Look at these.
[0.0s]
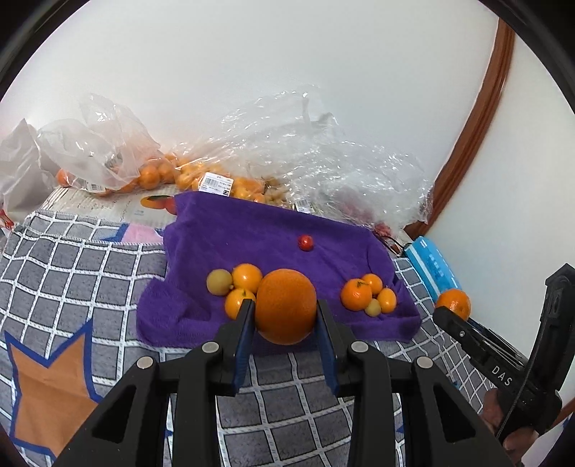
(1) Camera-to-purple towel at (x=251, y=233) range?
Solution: Around 12.7 in.
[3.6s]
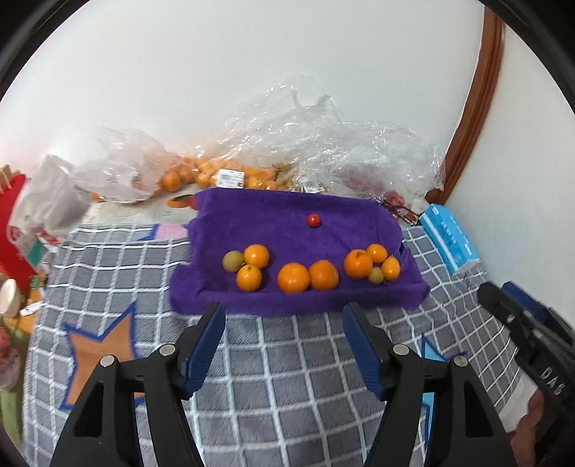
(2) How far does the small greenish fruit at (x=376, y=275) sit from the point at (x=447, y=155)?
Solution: Around 21.9 in.
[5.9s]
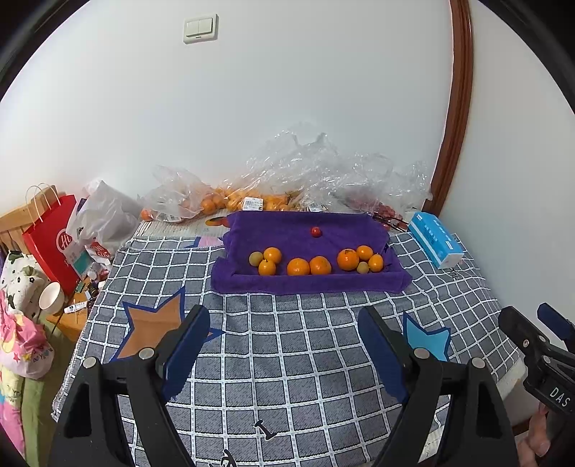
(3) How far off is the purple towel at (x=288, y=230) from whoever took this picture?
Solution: Around 20.2 in.
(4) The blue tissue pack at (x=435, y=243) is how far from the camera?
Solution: Around 17.4 in.
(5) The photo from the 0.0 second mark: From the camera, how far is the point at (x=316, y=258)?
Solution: Around 13.4 in.
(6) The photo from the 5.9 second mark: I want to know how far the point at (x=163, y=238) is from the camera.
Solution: Around 18.2 in.
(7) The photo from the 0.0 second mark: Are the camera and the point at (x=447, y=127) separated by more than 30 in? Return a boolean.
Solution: False
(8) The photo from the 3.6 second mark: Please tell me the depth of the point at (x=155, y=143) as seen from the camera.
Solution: Around 11.7 in.
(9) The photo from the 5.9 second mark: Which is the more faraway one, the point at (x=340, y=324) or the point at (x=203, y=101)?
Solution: The point at (x=203, y=101).
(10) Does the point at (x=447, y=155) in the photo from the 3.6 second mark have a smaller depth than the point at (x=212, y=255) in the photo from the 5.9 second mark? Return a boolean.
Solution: False
